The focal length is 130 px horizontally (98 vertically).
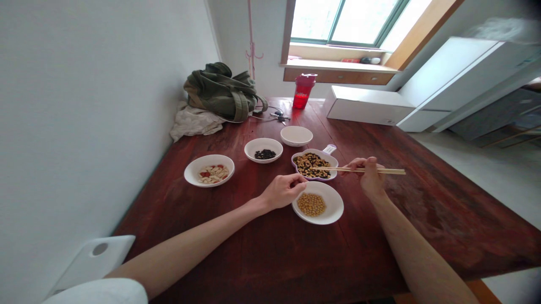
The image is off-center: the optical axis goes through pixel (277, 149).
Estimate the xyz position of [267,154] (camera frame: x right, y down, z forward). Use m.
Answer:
(-0.035, 0.021, 0.458)

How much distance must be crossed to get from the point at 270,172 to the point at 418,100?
2311 millimetres

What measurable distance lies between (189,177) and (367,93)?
2.847 feet

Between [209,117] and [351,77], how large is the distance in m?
2.039

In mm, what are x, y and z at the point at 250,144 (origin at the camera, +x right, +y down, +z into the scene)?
(-85, -20, 428)

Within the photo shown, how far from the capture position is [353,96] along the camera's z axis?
2.013 feet

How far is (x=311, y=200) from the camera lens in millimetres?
347

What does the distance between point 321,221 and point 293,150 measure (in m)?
0.288

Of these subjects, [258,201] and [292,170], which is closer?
[258,201]

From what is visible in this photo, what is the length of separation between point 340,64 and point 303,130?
194.5 centimetres

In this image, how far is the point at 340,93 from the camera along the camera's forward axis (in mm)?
630

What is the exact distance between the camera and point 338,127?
2.071 ft

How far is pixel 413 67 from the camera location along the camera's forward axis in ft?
5.295

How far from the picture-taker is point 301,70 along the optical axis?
1.602 m

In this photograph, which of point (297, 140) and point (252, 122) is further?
point (252, 122)

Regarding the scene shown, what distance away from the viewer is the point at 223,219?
261 mm

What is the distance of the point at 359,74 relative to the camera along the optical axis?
5.550 ft

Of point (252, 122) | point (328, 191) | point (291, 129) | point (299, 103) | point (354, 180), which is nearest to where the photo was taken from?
point (328, 191)

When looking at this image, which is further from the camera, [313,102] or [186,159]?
[313,102]

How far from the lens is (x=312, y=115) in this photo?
2.321 ft

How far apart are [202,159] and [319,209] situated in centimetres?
35.9

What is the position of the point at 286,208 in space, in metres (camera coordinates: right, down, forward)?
(0.022, 0.194, 0.332)

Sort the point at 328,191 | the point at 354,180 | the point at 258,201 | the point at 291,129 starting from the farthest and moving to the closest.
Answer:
the point at 291,129 > the point at 354,180 > the point at 328,191 > the point at 258,201
